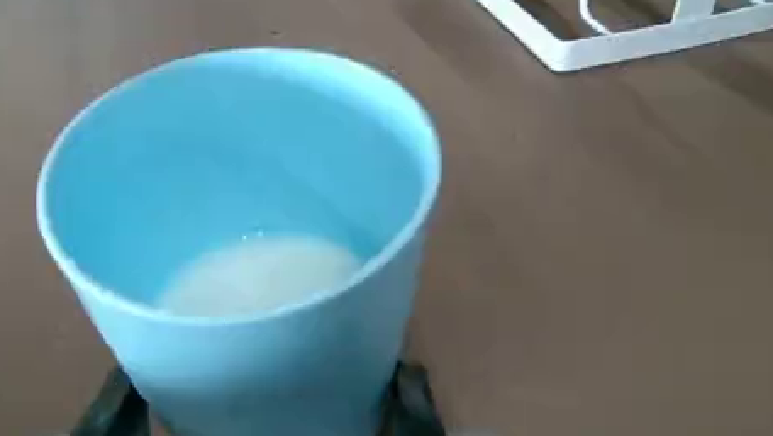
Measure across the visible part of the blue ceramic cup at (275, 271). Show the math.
True size ≈ 6.7 cm
Edges: (38, 220), (413, 302)
Size in the image = √((413 - 38)² + (302 - 220)²) = 384 px
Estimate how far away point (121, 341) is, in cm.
10.8
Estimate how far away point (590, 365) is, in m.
0.17
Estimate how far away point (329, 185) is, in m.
0.15
